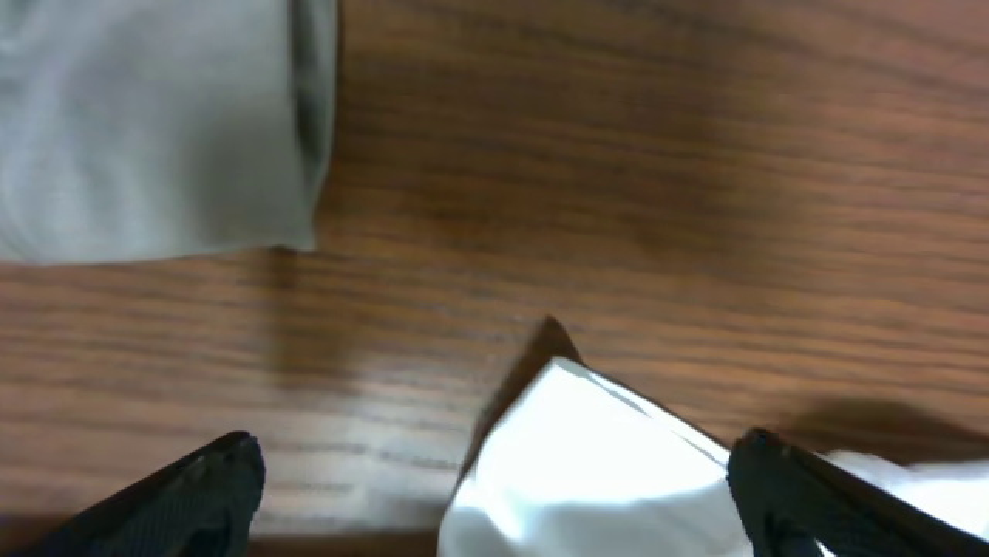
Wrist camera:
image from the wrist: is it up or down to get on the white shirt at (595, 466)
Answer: down
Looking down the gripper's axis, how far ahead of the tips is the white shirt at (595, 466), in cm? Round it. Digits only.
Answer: 3
